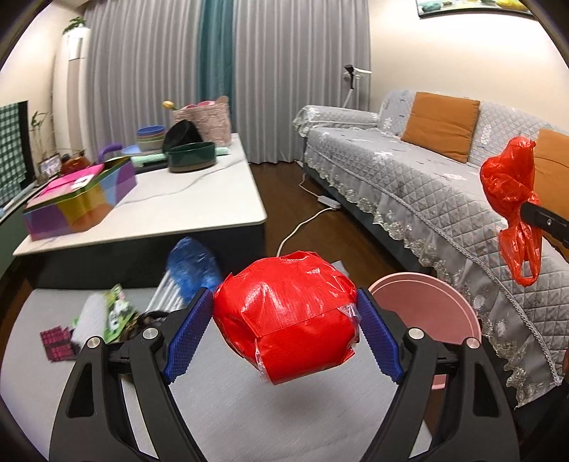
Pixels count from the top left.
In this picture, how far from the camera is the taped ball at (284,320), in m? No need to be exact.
approx. 0.10 m
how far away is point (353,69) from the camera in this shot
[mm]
approx. 1562 mm
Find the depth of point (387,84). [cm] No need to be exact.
approx. 155 cm
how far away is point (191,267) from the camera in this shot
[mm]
approx. 269 mm
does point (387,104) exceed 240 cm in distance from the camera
no
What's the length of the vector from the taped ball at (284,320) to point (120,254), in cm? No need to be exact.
approx. 29 cm
